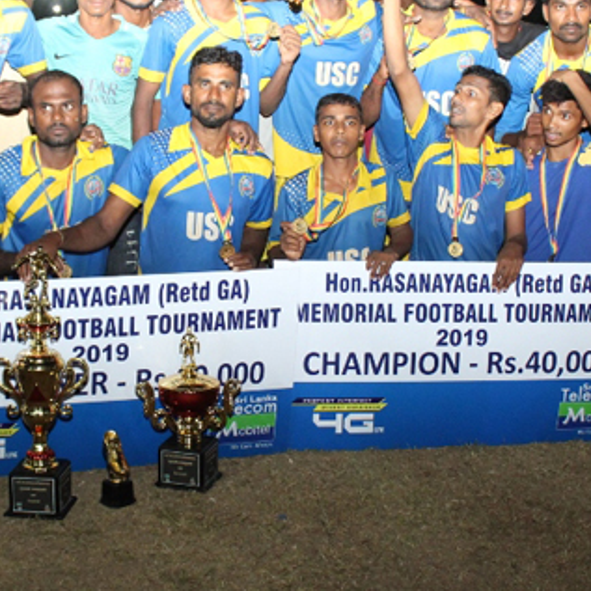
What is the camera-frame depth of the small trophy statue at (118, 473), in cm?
467.6
